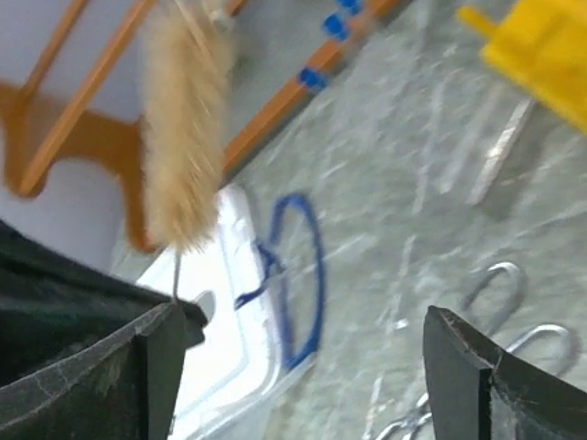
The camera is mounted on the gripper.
From the camera, how far is the surface at (487, 10)? (Unit: mm) A rough figure will do. Number only. 413
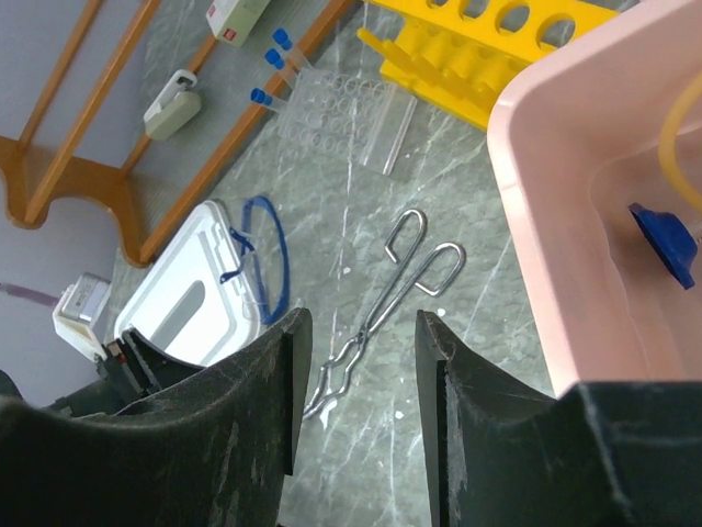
From the camera, how far is the surface at (477, 273)? (Unit: mm) A rough figure will do. Number only. 369
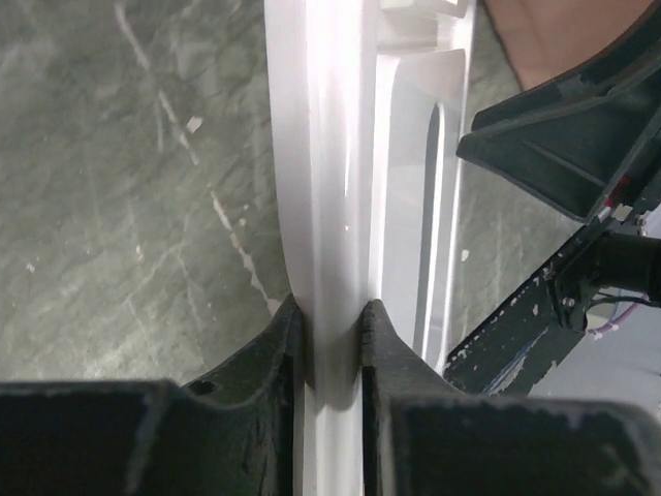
From the camera, how far is the surface at (57, 470)? (Unit: mm) A rough figure will do. Number only. 31
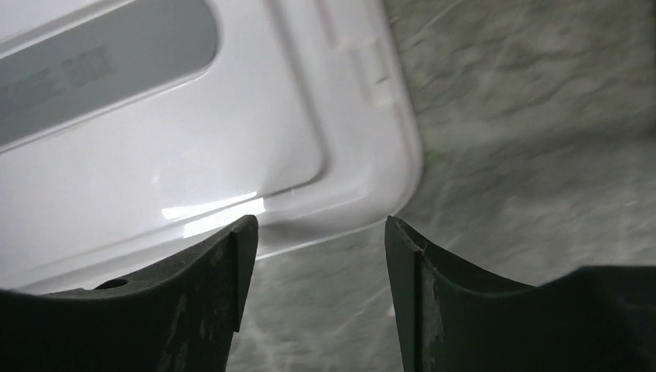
From the camera, how far is the surface at (107, 325)? (Unit: mm) A rough figure will do. Number only. 52
